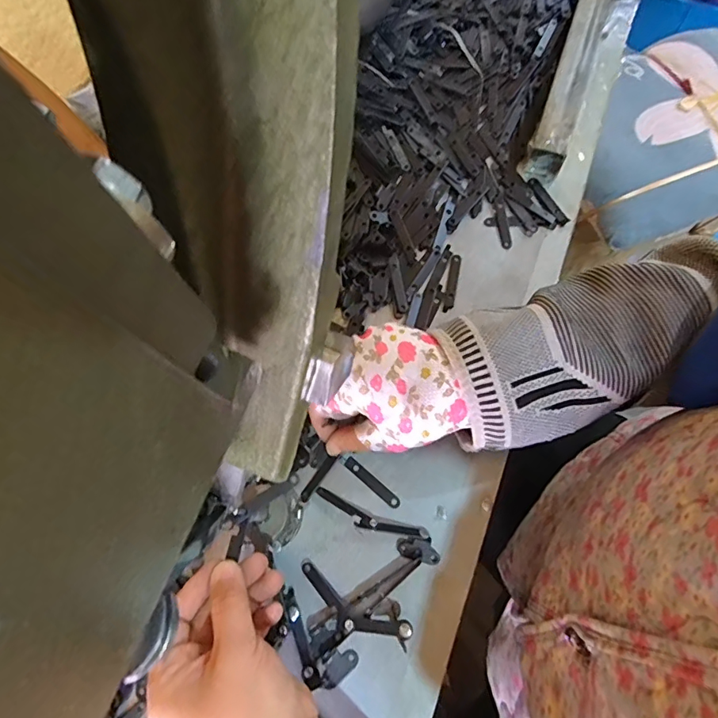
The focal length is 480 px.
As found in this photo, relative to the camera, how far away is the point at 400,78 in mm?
470

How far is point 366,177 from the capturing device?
432mm

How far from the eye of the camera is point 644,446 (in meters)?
0.288

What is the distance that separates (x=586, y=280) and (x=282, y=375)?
0.833ft

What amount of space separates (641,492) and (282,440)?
201 mm

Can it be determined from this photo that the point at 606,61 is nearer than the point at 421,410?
No

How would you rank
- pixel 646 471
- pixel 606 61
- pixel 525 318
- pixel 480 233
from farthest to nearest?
pixel 606 61 > pixel 480 233 > pixel 525 318 > pixel 646 471

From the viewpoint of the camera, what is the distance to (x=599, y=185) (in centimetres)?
73.5

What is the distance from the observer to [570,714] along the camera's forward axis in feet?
0.840

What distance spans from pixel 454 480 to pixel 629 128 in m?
0.699

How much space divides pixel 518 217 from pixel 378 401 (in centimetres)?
23.4

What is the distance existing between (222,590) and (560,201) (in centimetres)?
39.9

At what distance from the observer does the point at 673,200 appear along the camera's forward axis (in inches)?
28.61

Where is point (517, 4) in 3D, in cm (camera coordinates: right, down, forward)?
(16.1, -36.0, 48.7)

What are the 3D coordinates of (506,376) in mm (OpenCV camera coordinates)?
(89, 10, 288)

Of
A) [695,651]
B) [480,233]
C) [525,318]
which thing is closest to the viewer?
[695,651]

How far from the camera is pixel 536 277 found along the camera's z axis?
0.401m

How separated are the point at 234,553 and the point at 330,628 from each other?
0.287 ft

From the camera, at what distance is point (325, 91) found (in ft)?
0.354

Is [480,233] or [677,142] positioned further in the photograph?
[677,142]

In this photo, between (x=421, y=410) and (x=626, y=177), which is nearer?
(x=421, y=410)

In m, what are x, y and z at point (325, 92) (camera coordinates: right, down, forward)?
(-0.008, -0.060, 0.108)

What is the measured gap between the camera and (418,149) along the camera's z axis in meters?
0.447
